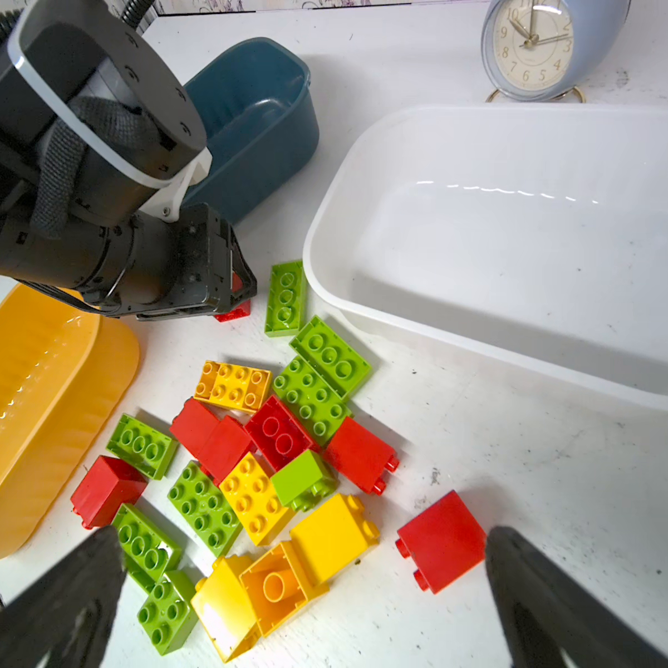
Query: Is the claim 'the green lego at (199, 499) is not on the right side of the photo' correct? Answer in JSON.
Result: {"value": "yes"}
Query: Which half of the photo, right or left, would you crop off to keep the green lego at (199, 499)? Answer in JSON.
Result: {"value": "right"}
